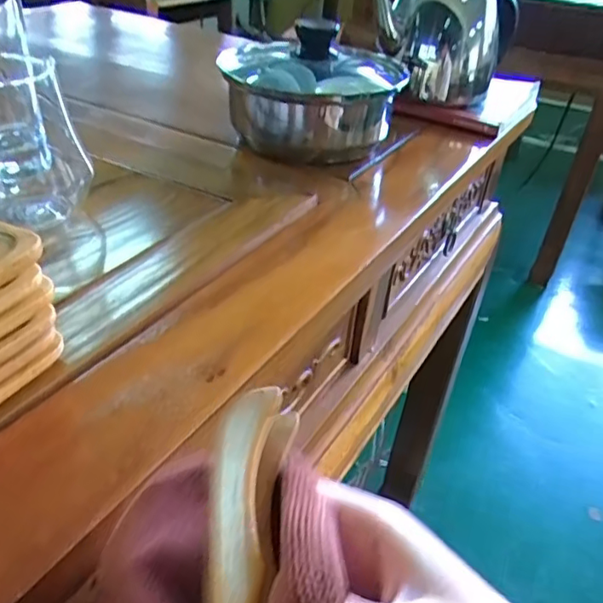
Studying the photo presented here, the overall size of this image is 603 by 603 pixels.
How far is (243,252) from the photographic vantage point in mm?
368

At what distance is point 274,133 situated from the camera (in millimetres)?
510

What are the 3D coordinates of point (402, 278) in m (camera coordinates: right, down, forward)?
(0.092, -0.021, 0.527)

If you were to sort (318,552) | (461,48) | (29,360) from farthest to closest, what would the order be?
(461,48) → (29,360) → (318,552)

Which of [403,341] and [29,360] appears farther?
[403,341]

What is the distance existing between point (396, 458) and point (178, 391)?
861 mm

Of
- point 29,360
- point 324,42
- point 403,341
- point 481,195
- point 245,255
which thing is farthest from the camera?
point 481,195

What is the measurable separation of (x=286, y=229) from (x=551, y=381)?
1.37 meters

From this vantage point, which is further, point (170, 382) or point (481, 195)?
point (481, 195)

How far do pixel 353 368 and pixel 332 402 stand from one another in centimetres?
3.6

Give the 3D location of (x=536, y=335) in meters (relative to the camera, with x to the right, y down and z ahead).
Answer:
(0.775, 0.111, 1.909)

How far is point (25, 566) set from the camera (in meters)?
0.20

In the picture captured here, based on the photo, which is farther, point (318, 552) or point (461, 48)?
point (461, 48)

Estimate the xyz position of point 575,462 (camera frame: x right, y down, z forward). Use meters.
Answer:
(0.646, 0.379, 1.367)

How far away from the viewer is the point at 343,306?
38.7 cm

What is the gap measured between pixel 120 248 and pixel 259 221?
0.351 feet

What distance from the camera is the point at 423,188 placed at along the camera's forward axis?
548mm

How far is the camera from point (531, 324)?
1.84m

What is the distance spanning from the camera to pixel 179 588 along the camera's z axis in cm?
15.2

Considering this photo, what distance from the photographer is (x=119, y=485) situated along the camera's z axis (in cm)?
22.7

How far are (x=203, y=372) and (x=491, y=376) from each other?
1454 millimetres

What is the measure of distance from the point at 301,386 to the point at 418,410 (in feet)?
2.19

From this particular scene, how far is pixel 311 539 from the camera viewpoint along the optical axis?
0.430 ft
